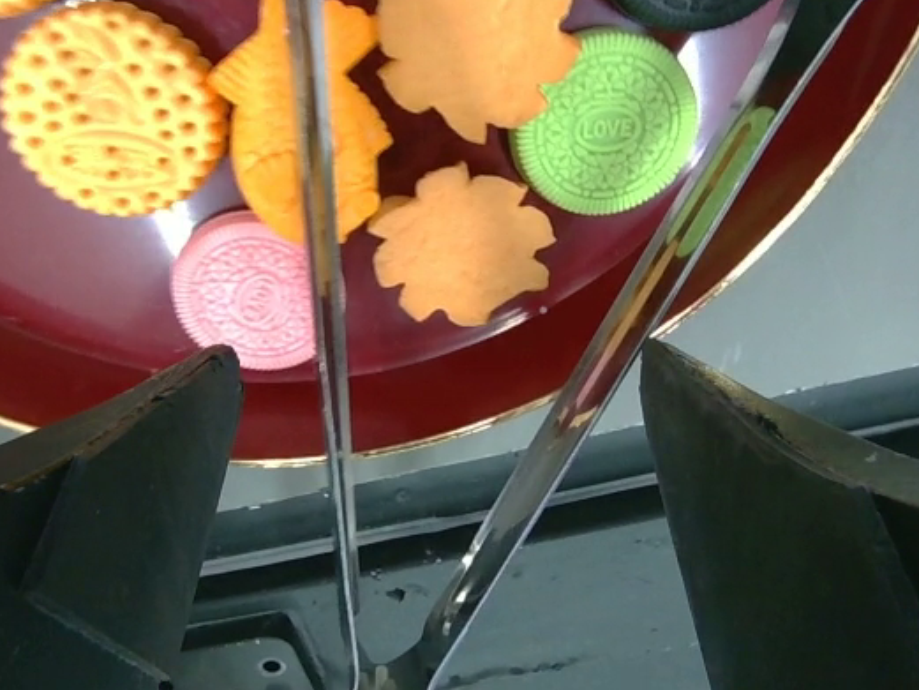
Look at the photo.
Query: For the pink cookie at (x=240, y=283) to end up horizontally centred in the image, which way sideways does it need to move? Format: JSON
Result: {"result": "right"}
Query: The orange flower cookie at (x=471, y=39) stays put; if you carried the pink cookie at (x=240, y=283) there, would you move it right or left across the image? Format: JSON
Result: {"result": "right"}
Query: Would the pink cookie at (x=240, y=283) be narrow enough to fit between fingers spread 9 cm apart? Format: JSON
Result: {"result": true}
